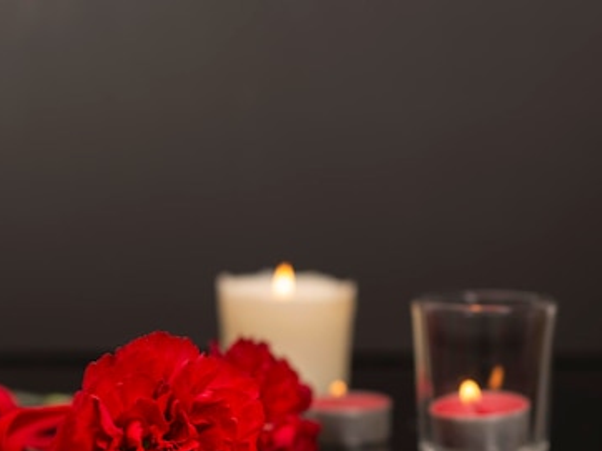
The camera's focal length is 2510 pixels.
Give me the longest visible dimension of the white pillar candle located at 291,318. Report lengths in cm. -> Approx. 6.6 cm.
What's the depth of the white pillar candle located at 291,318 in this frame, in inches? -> Approx. 42.7 in.
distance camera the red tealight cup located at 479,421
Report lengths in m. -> Approx. 0.926 m.
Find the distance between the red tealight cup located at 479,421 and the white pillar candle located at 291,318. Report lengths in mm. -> Approx. 180 mm.
